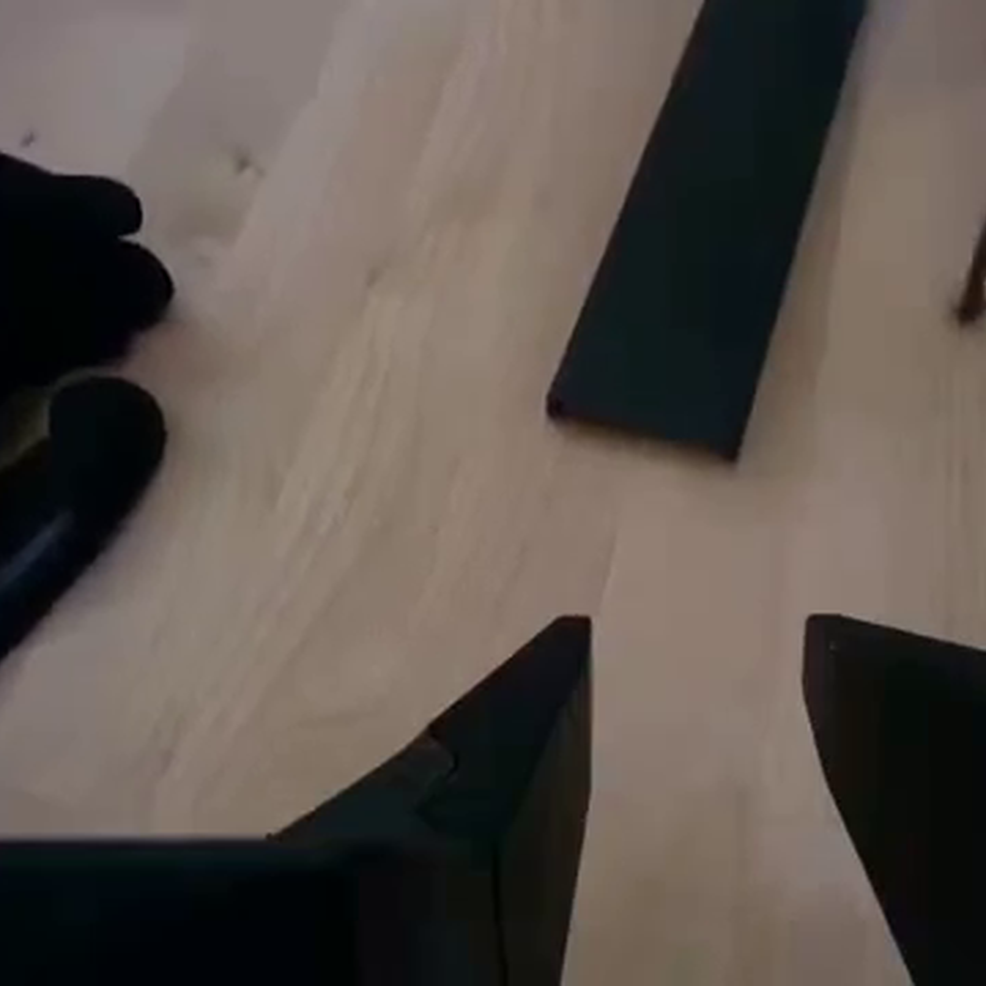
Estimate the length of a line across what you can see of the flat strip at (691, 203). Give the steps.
Real span ~ 5.0 cm
Edge pixels: (631, 186), (799, 234)
Apparent span = sqrt((799 - 631)**2 + (234 - 186)**2) = 175 px
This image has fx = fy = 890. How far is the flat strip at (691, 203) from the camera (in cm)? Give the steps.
Distance from the camera = focal length * real span / apparent span = 890 * 5.0 / 175 = 25.4 cm
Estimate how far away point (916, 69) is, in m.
0.279
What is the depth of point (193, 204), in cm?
26.1
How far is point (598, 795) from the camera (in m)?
0.182
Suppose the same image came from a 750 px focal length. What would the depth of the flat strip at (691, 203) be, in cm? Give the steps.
Distance from the camera = focal length * real span / apparent span = 750 * 5.0 / 175 = 21.4 cm
